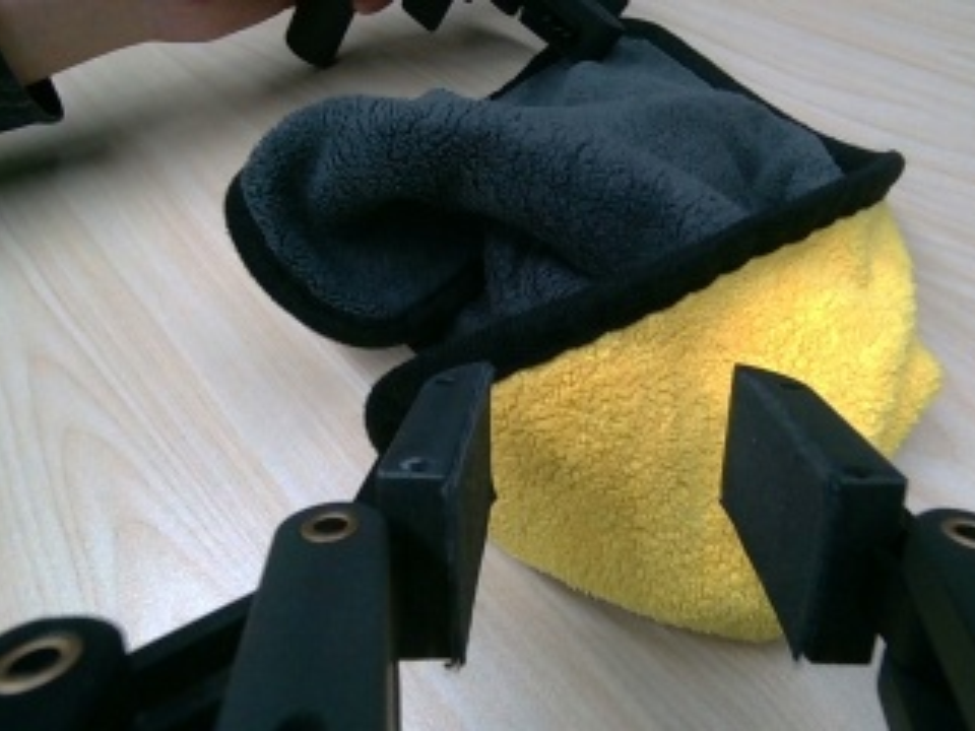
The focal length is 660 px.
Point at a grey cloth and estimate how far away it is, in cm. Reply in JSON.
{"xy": [534, 190], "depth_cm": 15.9}
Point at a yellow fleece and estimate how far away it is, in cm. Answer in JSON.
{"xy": [610, 415], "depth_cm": 13.3}
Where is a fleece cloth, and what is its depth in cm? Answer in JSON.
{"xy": [507, 226], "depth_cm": 17.7}
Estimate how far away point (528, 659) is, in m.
0.149
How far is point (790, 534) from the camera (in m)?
0.076
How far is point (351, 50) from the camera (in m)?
0.332
